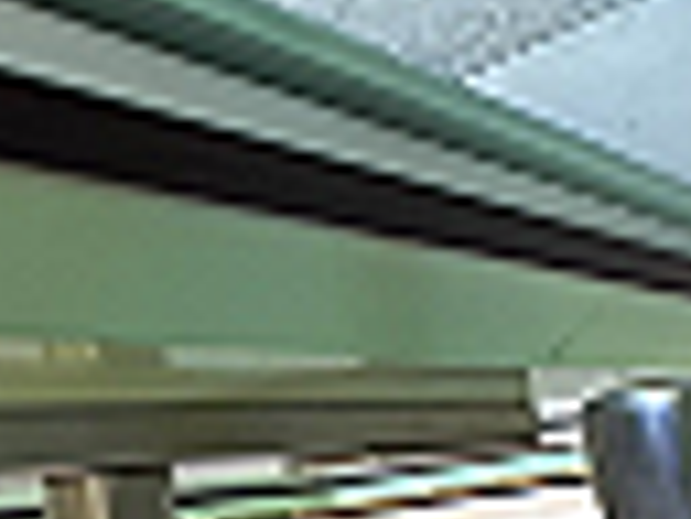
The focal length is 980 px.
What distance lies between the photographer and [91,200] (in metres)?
0.13

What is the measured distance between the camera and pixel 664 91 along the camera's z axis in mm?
1244

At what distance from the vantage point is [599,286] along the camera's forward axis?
226 mm

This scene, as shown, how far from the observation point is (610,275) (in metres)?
0.23

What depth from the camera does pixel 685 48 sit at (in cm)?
123.2

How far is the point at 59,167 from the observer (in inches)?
4.91

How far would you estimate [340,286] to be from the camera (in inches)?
6.85

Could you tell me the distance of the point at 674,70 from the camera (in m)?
1.24
